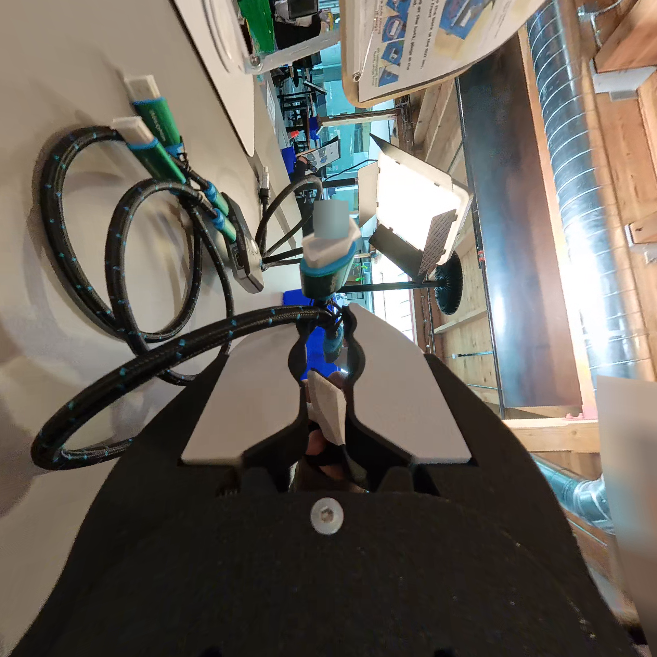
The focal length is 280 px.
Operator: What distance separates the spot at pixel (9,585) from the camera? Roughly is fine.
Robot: 10 centimetres
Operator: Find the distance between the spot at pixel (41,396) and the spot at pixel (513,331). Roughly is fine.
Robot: 249 centimetres
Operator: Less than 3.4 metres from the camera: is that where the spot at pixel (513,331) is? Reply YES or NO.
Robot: YES
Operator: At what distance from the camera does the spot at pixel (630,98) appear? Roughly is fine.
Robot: 203 centimetres
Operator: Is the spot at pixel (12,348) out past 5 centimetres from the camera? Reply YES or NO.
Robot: YES
